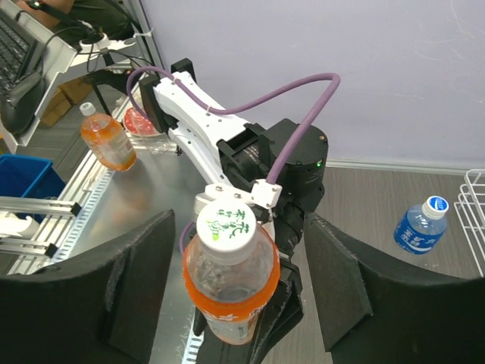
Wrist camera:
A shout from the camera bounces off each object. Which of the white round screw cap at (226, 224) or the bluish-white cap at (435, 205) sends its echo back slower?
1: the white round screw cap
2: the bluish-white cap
2
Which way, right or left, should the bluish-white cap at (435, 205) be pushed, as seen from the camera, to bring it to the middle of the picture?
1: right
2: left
2
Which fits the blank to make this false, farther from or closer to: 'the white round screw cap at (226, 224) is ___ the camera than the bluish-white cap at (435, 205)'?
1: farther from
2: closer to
1
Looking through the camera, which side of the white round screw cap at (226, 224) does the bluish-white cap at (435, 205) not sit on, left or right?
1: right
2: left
2
